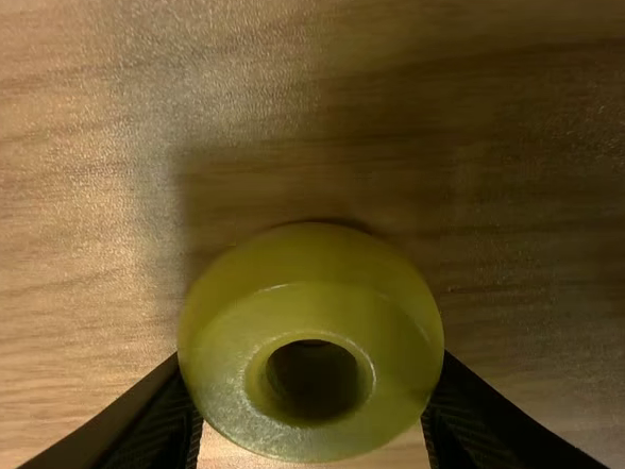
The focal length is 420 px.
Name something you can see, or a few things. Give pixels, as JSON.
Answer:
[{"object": "yellow ring", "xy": [310, 266]}]

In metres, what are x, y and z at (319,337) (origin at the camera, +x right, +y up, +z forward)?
(0.001, -0.016, 0.064)

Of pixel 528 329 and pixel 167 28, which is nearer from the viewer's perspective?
pixel 167 28

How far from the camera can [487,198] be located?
0.076m

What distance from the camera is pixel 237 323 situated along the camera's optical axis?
64mm

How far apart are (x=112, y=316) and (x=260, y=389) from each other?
0.038m

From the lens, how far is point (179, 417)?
7.8 centimetres

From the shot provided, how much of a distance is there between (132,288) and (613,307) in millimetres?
100

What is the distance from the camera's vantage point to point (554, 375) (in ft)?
0.318

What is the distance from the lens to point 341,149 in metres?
0.071

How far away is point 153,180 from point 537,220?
7.1cm

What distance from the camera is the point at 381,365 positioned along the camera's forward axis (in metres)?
0.066

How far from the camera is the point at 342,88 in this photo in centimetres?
6.6

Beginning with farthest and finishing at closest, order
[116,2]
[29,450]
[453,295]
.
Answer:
[29,450], [453,295], [116,2]

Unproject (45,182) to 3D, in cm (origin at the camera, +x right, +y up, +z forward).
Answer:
(-4.7, 0.9, 7.2)

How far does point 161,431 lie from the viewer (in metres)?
0.069

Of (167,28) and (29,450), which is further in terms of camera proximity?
(29,450)
